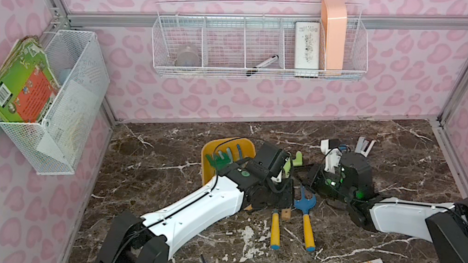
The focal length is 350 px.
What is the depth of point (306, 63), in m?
0.940
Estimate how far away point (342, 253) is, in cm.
92.2
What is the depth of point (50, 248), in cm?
93.4
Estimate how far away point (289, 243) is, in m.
0.940
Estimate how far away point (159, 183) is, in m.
1.070
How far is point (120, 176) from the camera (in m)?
1.092
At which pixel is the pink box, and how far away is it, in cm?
(333, 8), 83.8 cm
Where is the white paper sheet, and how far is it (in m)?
(72, 115), 0.867 m
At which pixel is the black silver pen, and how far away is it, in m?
(250, 72), 0.926 m
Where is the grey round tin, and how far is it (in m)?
(186, 58), 0.987 m
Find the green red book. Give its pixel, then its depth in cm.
(21, 89), 72.7 cm
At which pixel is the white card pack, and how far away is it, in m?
(306, 35), 0.938 m
